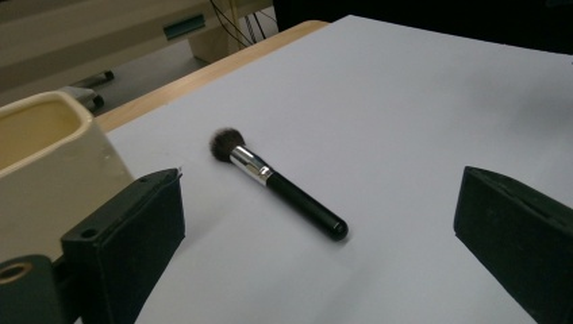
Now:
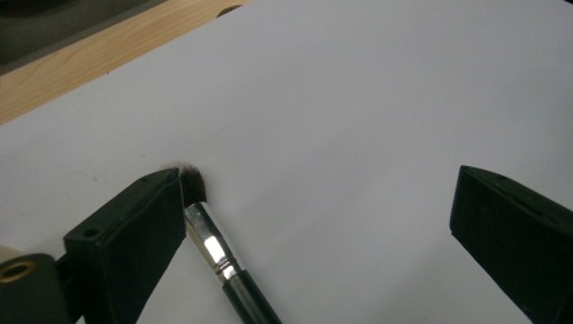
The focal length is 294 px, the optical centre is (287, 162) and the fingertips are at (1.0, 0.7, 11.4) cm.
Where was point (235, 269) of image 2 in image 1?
[270, 170]
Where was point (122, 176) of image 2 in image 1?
[185, 149]
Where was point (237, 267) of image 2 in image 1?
[271, 169]
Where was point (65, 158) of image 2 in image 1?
[144, 147]
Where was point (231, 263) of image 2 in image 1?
[266, 167]
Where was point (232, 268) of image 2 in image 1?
[268, 169]
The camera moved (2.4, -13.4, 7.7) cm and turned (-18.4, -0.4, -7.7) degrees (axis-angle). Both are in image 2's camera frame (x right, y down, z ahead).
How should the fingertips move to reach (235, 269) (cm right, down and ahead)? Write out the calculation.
In image 1: (270, 170)
Lens distortion: small
Corrected for the turn = (270, 170) rotated by (18.4, 0.4, 7.7) degrees = (277, 71)
Disparity in y = 71 - 269 = -198 px
Pixels from centre = 71 - 162 = -91 px
Depth = (focal length * move down - pixels from centre * move ahead) / disparity = (294 * (-13.4) - (-91) * 7.7) / (-198) = (-3939.6 - (-700.7)) / (-198) = -3238.9 / (-198) = 16.4 cm
Right of the camera = (x - centre x) * depth / focal length = (235 - 287) * 16.4 / 294 = -2.9 cm
Down from the camera = (y - centre y) * depth / focal length = (269 - 162) * 16.4 / 294 = 6.0 cm
From the fingertips = (right, down, depth) - fingertips = (-2.9, 6.0, 16.4) - (1.0, 0.7, 11.4) = (-3.9, 5.3, 5.0) cm
Between the fingers? no
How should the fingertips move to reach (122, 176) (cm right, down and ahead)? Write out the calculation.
In image 1: (185, 149)
Lens distortion: small
Corrected for the turn = (185, 149) rotated by (18.4, 0.4, 7.7) degrees = (189, 35)
Disparity in y = 35 - 176 = -141 px
Pixels from centre = 35 - 162 = -127 px
Depth = (focal length * move down - pixels from centre * move ahead) / disparity = (294 * (-13.4) - (-127) * 7.7) / (-141) = (-3939.6 - (-977.9)) / (-141) = -2961.7 / (-141) = 21.0 cm
Right of the camera = (x - centre x) * depth / focal length = (122 - 287) * 21.0 / 294 = -11.8 cm
Down from the camera = (y - centre y) * depth / focal length = (176 - 162) * 21.0 / 294 = 1.0 cm
From the fingertips = (right, down, depth) - fingertips = (-11.8, 1.0, 21.0) - (1.0, 0.7, 11.4) = (-12.8, 0.3, 9.6) cm
Between the fingers? no
